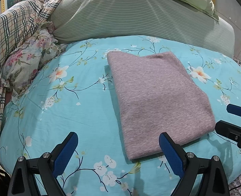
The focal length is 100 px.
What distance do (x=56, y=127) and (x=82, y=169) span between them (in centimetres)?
12.6

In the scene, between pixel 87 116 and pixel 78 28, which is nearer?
pixel 87 116

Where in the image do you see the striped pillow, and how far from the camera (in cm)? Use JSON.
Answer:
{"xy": [120, 15], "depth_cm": 42.1}

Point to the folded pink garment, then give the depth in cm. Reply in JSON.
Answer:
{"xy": [156, 99], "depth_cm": 21.0}

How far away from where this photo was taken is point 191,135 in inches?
6.47

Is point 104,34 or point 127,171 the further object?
point 104,34

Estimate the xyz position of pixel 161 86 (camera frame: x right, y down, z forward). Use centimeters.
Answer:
(9.5, -2.9, 23.4)

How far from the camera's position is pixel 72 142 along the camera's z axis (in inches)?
3.83

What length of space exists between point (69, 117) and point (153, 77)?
0.234 meters

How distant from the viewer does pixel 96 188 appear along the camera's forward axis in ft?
0.424

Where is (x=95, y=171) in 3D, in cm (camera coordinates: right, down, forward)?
(-4.5, 13.2, 15.3)

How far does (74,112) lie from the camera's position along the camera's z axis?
0.248 metres

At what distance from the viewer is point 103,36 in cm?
52.2

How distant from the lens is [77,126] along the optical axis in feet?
0.725

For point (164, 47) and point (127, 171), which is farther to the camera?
point (164, 47)

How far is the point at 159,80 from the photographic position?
0.251 meters

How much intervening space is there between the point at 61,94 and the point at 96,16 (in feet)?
1.461

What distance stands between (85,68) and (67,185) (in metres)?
0.375

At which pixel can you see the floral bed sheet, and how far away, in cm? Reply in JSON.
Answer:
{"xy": [69, 111], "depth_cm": 24.9}

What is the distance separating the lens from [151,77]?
0.259 metres
